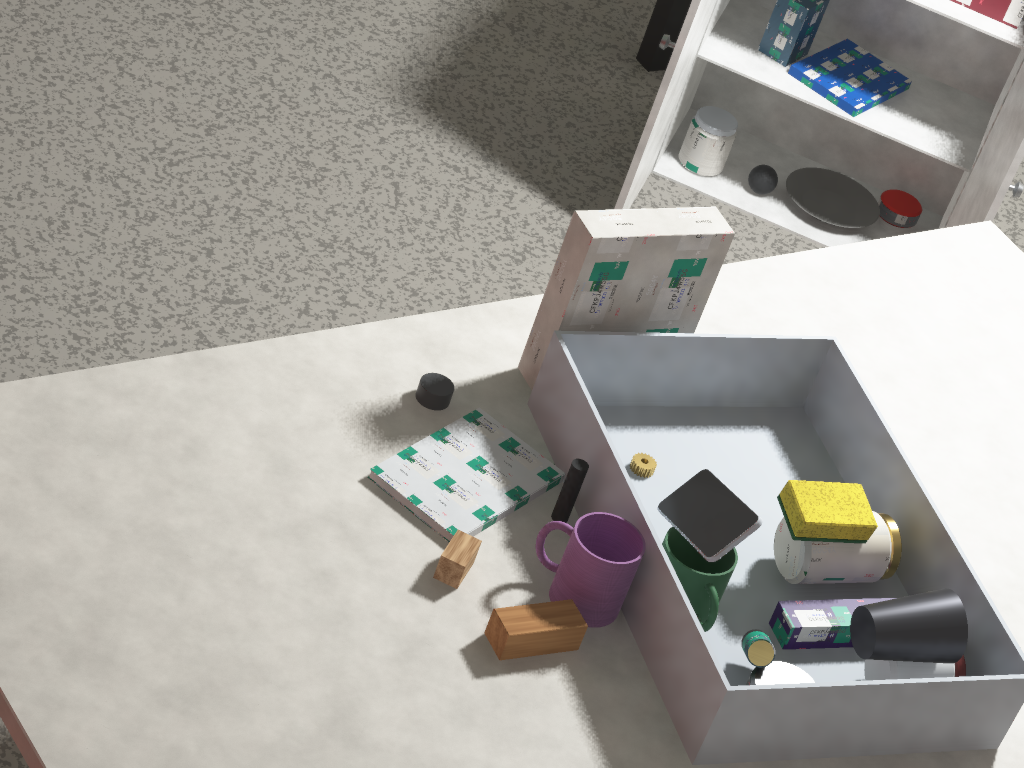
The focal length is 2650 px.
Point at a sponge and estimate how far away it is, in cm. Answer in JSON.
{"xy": [827, 512], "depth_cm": 313.1}
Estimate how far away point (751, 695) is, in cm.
286.6
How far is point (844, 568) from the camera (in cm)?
317.1
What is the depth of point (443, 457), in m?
3.184
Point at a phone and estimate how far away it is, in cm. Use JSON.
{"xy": [709, 515], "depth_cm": 304.3}
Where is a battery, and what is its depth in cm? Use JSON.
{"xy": [758, 648], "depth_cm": 300.2}
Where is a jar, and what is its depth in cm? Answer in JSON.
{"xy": [839, 556], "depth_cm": 316.1}
